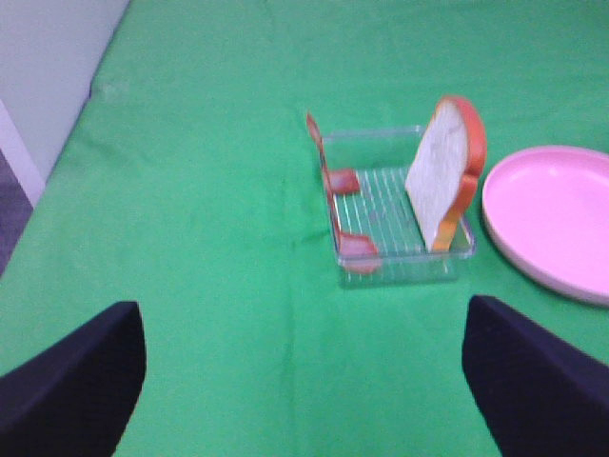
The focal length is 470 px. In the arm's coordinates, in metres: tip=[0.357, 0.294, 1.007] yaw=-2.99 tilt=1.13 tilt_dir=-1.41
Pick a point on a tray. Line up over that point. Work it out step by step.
Tray: pixel (358, 199)
Spot straight below the gripper: below the picture
Offset right in the picture ~ 0.068 m
Offset up in the picture ~ 0.331 m
Picture right, in the arm's axes = (cos(yaw), sin(yaw)) = (cos(-2.99), sin(-2.99)) = (-0.989, -0.151)
Picture up, in the arm's axes = (-sin(yaw), cos(yaw)) = (0.151, -0.989)
Move = offset right * picture right + offset up * picture up = 0.068 * (-0.989, -0.151) + 0.331 * (0.151, -0.989) = (-0.017, -0.338) m
Goal = tip + move = (0.357, 0.294) + (-0.017, -0.338) = (0.340, -0.044) m
Length of the move = sqrt((-0.017)**2 + (-0.338)**2) = 0.338 m
Already lined up (within 0.02 m)? 0.338 >= 0.02, so no
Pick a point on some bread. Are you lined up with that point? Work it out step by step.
Bread: pixel (444, 171)
Spot straight below the gripper: below the picture
Offset right in the picture ~ 0.140 m
Offset up in the picture ~ 0.283 m
Picture right, in the arm's axes = (cos(yaw), sin(yaw)) = (cos(-2.99), sin(-2.99)) = (-0.989, -0.151)
Picture up, in the arm's axes = (-sin(yaw), cos(yaw)) = (0.151, -0.989)
Move = offset right * picture right + offset up * picture up = 0.140 * (-0.989, -0.151) + 0.283 * (0.151, -0.989) = (-0.096, -0.301) m
Goal = tip + move = (0.357, 0.294) + (-0.096, -0.301) = (0.261, -0.007) m
Length of the move = sqrt((-0.096)**2 + (-0.301)**2) = 0.316 m
Lined up (within 0.02 m)? 0.316 >= 0.02, so no
